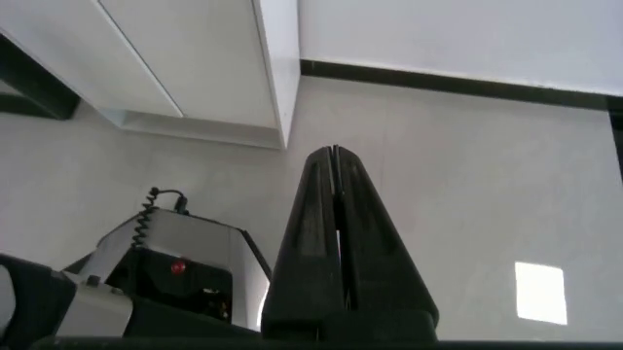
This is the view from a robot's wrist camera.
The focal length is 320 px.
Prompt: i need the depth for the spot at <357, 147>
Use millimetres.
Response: The distance between the lens and the spot at <357, 147> is 901 mm.

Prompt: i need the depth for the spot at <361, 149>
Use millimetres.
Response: The distance between the lens and the spot at <361, 149> is 898 mm.

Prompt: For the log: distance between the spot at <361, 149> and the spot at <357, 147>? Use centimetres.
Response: Going straight from the spot at <361, 149> to the spot at <357, 147> covers 1.2 cm.

